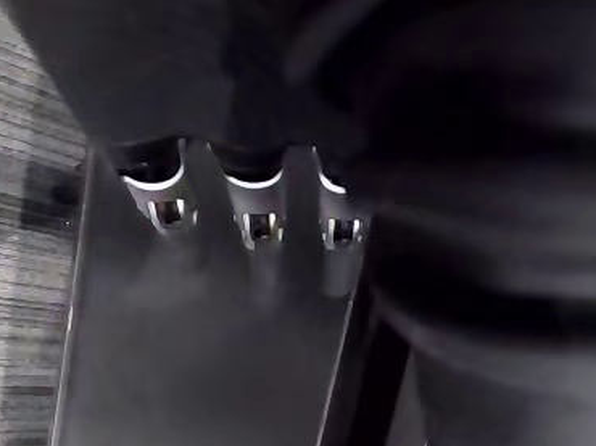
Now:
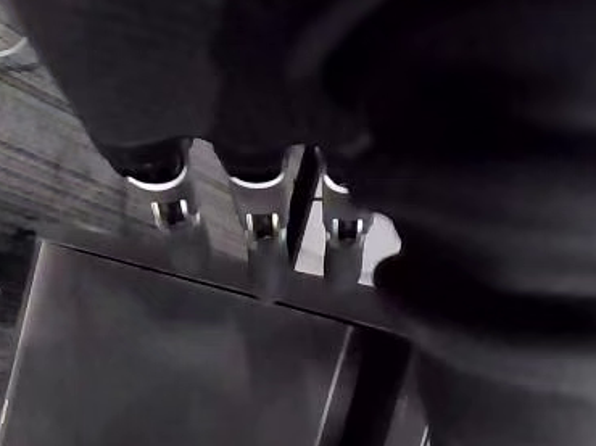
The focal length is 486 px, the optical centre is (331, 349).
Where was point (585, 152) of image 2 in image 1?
on the gripper
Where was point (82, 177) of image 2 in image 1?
hidden
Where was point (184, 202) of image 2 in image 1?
on the gripper
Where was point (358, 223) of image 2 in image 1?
on the gripper
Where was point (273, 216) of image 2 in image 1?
on the gripper
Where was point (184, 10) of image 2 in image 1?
on the gripper
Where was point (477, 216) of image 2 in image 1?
on the gripper
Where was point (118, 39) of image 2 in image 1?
on the gripper
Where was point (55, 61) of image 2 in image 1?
on the gripper
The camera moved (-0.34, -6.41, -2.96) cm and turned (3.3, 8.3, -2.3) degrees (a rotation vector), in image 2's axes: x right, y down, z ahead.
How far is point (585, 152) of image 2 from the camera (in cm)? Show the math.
Same point in image 1: it moves with the camera, so can't triangulate
Depth by eye ≈ 4.0 cm
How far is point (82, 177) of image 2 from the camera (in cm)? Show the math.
Same point in image 1: hidden, so can't triangulate
Depth by eye ≈ 62.0 cm
